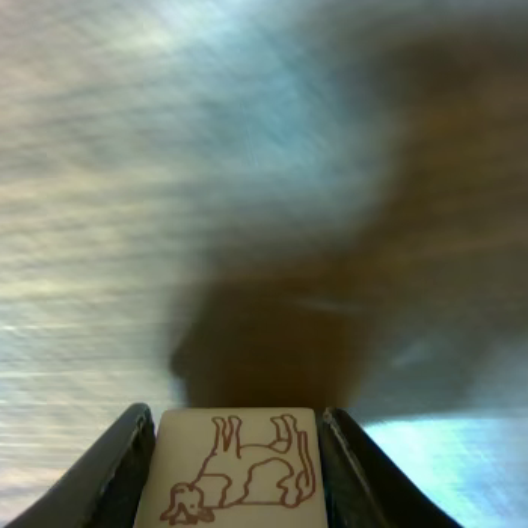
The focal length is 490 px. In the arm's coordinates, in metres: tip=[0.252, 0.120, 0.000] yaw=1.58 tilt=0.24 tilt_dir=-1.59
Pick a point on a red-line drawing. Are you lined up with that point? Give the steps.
Red-line drawing: at (272, 468)
Spot straight below the gripper: (234, 433)
Offset right in the picture ≈ 0.009 m
Offset up in the picture ≈ 0.004 m
Picture right, in the arm's axes = (cos(yaw), sin(yaw)) = (cos(1.58), sin(1.58)) = (-0.009, 1.000)
Picture up, in the arm's axes = (-sin(yaw), cos(yaw)) = (-1.000, -0.009)
Move = offset right × picture right + offset up × picture up = 0.009 × (-0.009, 1.000) + 0.004 × (-1.000, -0.009) = (-0.004, 0.009) m
Goal = tip + move = (0.252, 0.120) + (-0.004, 0.009) = (0.248, 0.129) m
Length of the move = √((-0.004)² + 0.009²) = 0.010 m
Lined up (within 0.02 m)? 0.010 < 0.02, so yes
